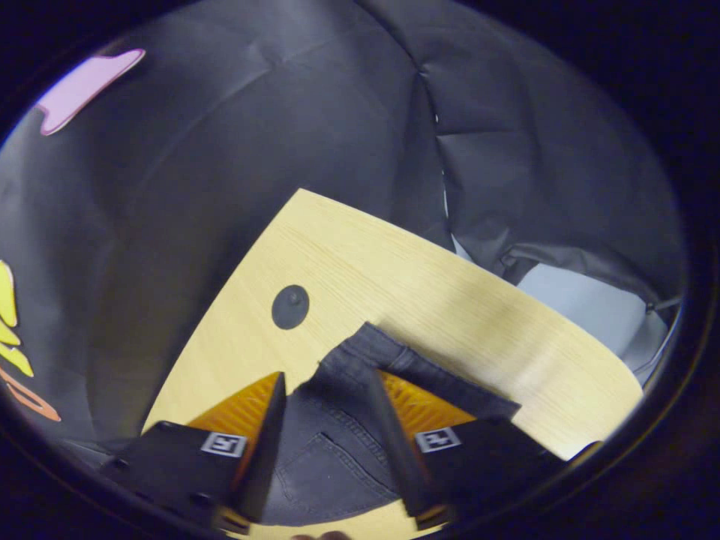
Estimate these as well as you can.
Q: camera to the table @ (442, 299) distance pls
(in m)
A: 0.18 m
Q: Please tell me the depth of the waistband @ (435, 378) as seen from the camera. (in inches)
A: 6 in
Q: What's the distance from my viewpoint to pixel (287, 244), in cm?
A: 31 cm
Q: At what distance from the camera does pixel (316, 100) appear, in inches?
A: 11 in
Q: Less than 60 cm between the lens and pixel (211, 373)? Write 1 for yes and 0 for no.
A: 1
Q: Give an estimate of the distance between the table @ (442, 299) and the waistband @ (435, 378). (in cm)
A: 7 cm
